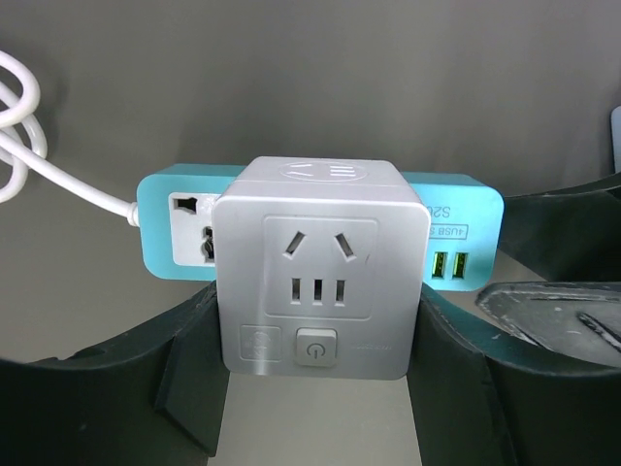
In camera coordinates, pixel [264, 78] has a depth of 23.6 centimeters.
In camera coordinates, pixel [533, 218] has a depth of 22.2 centimeters.
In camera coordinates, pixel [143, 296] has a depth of 23.6 centimeters.
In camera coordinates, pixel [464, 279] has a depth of 17.4 centimeters.
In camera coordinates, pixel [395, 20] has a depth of 24.2 centimeters.
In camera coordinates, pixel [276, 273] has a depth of 10.9 centimeters.
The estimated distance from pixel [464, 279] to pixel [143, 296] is 18.8 centimeters.
